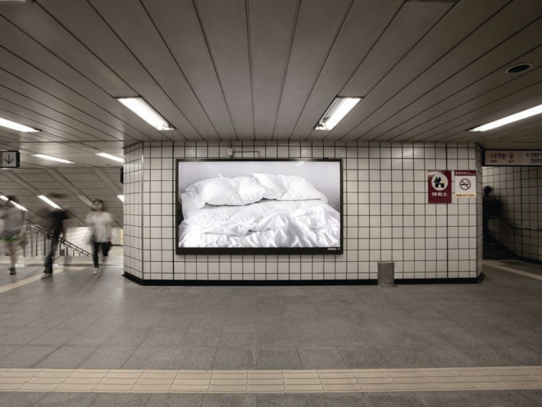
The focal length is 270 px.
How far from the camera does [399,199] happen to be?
5.23 m

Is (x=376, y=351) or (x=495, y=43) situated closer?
(x=495, y=43)

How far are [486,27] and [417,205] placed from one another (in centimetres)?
380

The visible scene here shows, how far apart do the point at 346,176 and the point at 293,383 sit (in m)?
3.78

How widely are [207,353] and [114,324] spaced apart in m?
1.44

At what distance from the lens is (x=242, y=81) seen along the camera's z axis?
8.65 ft

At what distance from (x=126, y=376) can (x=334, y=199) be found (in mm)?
4045

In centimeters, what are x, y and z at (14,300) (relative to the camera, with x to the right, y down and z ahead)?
(-397, 149, 393)

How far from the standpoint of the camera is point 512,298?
4392 mm

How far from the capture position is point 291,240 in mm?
4956

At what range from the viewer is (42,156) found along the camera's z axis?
6.27 meters

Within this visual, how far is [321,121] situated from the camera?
4.08m

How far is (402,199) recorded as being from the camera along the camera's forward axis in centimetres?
523

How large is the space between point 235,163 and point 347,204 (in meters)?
2.26

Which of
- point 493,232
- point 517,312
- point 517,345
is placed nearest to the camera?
point 517,345

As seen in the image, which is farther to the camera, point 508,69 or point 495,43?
point 508,69

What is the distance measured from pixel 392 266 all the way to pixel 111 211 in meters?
10.8

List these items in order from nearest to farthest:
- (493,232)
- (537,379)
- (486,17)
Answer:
(486,17)
(537,379)
(493,232)

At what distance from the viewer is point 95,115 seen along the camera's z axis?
3.48 meters

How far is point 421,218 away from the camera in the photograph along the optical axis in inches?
206

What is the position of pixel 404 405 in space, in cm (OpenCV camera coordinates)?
(98, 149, 201)

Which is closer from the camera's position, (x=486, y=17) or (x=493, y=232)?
(x=486, y=17)

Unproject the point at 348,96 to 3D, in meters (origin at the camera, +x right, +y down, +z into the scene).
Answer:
(0.87, -1.20, 3.04)
